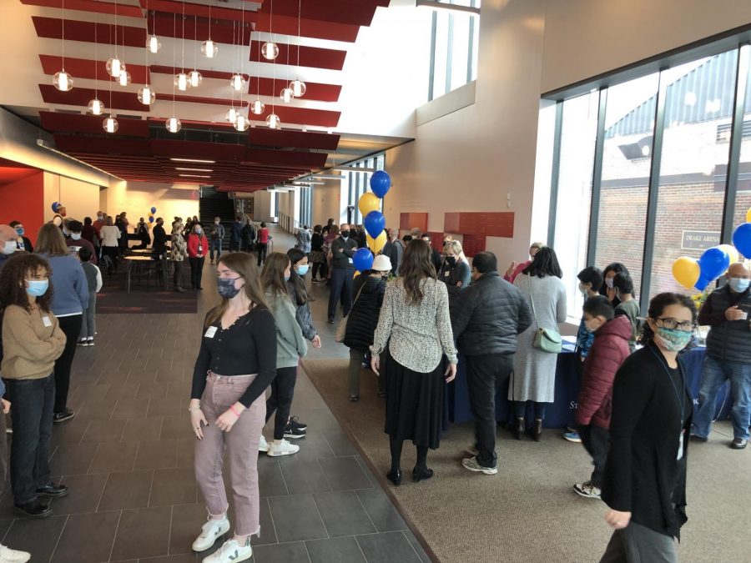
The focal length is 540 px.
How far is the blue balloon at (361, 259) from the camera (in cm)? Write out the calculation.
Edges: (362, 247), (362, 271)
Actual size ≈ 29.2 cm
Size in pixels = 271 - 247 = 24 px
Depth = focal length · actual size / size in pixels = 540 · 29.2 / 24 = 657.0 cm
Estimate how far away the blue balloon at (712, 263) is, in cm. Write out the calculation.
Edges: (713, 246), (713, 280)
Actual size ≈ 28.7 cm
Size in pixels = 280 - 246 = 34 px
Depth = focal length · actual size / size in pixels = 540 · 28.7 / 34 = 455.8 cm
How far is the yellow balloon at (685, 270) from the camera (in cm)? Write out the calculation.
Edges: (687, 256), (687, 289)
Actual size ≈ 29.9 cm
Size in pixels = 289 - 256 = 33 px
Depth = focal length · actual size / size in pixels = 540 · 29.9 / 33 = 489.3 cm
